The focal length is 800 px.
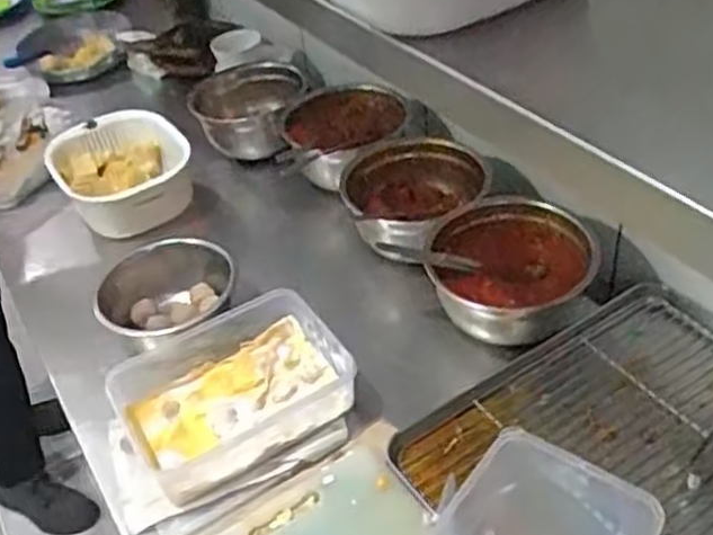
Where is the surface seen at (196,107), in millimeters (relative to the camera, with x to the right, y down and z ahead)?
(-237, -237, 1182)

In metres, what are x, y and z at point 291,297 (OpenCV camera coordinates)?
(-0.078, 0.036, 0.950)

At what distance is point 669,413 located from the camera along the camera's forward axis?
0.845 metres

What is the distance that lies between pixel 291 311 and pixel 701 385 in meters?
0.470

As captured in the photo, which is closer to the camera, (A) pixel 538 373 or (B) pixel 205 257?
(A) pixel 538 373

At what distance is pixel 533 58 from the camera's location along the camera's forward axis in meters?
0.694

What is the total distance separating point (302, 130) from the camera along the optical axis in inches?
48.69

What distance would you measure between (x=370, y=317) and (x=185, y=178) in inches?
13.67

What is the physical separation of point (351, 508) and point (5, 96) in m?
1.170

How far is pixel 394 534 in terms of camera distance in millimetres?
753

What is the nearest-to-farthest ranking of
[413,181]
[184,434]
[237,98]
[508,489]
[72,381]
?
1. [508,489]
2. [184,434]
3. [72,381]
4. [413,181]
5. [237,98]

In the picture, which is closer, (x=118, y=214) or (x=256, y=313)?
(x=256, y=313)

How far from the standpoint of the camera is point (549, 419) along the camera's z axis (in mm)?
850

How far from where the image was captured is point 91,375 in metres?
0.974

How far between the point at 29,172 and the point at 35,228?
4.26 inches

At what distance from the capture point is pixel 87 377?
98.4cm

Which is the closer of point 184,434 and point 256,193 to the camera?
point 184,434

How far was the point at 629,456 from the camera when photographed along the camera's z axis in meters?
0.820

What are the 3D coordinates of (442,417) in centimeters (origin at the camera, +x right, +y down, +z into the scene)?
(9.1, 15.9, 84.9)

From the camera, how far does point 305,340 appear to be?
0.954 meters

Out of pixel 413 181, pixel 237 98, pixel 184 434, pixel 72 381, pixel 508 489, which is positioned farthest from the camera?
pixel 237 98

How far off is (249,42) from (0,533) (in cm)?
121.4

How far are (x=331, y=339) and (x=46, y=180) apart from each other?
2.130 feet
